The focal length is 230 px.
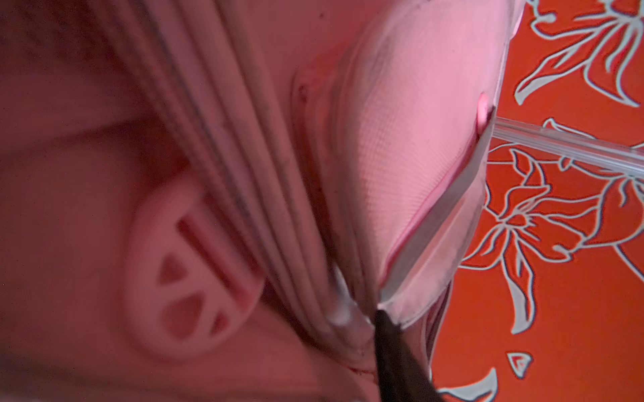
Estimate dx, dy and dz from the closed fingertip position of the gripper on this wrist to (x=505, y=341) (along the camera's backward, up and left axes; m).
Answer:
(-0.347, -0.221, -0.350)

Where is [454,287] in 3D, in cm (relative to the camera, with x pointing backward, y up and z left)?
(-51.0, -19.9, -28.8)

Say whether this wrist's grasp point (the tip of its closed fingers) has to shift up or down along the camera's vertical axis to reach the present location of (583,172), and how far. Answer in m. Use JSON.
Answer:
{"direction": "up", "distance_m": 0.094}

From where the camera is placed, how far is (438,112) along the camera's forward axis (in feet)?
0.314

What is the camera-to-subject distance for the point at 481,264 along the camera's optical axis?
0.505 m

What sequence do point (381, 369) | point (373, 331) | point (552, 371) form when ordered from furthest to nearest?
point (552, 371) → point (373, 331) → point (381, 369)

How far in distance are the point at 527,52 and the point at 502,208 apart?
0.991 ft

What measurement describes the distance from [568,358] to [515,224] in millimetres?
235

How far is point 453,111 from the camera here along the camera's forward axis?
10.9 centimetres

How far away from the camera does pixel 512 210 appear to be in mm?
519

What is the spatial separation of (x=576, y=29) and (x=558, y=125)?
21.1 cm

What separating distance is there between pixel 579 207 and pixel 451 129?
595 millimetres

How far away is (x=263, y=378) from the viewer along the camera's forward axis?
0.212ft

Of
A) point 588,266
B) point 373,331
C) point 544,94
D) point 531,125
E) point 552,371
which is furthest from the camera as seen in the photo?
point 531,125

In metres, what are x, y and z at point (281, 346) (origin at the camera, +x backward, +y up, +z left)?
(-0.074, -0.047, 0.015)

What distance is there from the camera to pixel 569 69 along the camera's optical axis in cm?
41.1

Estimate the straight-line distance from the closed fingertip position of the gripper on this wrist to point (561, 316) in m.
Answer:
0.573

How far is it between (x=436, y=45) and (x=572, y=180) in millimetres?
650

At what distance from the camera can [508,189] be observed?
21.21 inches

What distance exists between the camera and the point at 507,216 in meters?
0.519

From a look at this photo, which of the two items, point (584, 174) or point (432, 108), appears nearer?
point (432, 108)

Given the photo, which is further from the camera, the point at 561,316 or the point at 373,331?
the point at 561,316

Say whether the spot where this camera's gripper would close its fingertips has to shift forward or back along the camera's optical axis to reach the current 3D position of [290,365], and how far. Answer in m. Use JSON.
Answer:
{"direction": "back", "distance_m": 0.026}

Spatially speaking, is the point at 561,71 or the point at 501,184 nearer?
the point at 561,71

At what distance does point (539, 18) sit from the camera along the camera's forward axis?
0.376 m

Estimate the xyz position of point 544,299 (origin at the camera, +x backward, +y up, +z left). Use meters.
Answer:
(-0.441, -0.195, -0.425)
